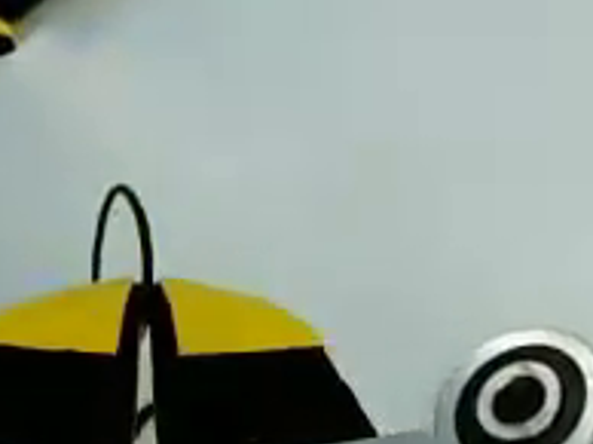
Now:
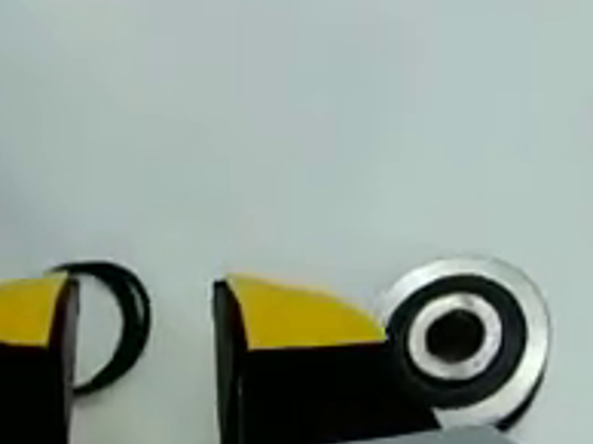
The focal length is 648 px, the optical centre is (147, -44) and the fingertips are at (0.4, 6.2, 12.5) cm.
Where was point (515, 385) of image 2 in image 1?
[574, 443]
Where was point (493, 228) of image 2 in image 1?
[553, 299]
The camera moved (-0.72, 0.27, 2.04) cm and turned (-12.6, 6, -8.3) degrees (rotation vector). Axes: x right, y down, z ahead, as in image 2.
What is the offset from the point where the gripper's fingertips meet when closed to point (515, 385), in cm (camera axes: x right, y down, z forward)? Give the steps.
Same point in image 1: (574, 443)
Lens distortion: too large to triangulate
Estimated depth ≈ 9.2 cm
Right of the camera ≈ 7.3 cm
Down from the camera ≈ 8.5 cm
Offset = (right, down, depth) − fingertips = (7.3, 8.5, 9.2) − (0.4, 6.2, 12.5) = (6.9, 2.3, -3.3) cm
Between the fingers? no
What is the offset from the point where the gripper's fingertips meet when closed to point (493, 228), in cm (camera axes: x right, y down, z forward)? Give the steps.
Same point in image 1: (553, 299)
Lens distortion: too large to triangulate
Estimated depth ≈ 13.9 cm
Right of the camera ≈ 8.9 cm
Down from the camera ≈ 7.0 cm
Offset = (right, down, depth) − fingertips = (8.9, 7.0, 13.9) − (0.4, 6.2, 12.5) = (8.5, 0.8, 1.4) cm
Between the fingers? no
